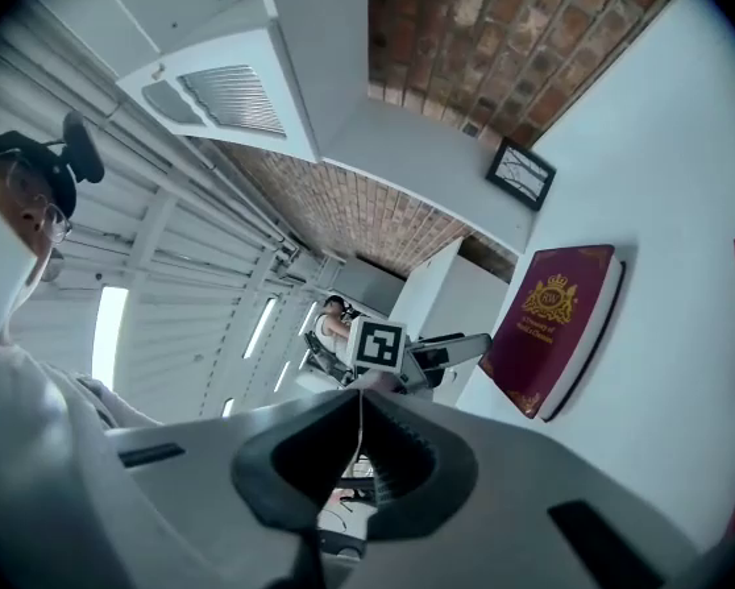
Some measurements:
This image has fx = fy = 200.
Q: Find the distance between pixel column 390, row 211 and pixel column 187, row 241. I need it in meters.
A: 1.977 m.
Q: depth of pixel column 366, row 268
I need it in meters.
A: 2.646 m.
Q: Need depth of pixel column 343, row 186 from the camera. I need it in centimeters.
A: 115.8 cm.
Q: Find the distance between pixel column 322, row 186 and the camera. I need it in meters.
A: 1.263 m.
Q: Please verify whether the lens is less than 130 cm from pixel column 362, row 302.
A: No.
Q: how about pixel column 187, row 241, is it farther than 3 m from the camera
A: No.
